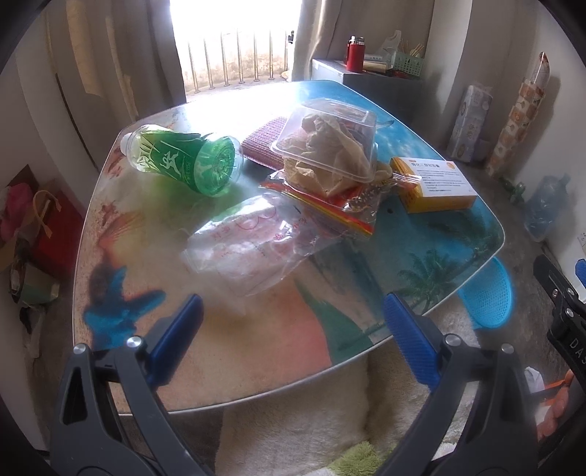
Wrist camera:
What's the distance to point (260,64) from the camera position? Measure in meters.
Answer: 1.735 m.
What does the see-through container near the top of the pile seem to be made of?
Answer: Clear plastic
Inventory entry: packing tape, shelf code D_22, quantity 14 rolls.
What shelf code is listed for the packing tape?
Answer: D_22
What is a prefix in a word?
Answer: A prefix is a group of letters added to the start of a word to change its meaning.
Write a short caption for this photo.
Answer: Gripper facing a cluttered, colourful table
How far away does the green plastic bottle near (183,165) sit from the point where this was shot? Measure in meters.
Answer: The green plastic bottle near (183,165) sits about 0.204 m away.
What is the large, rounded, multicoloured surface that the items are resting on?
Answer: It is a tabletop with a colourful printed design.
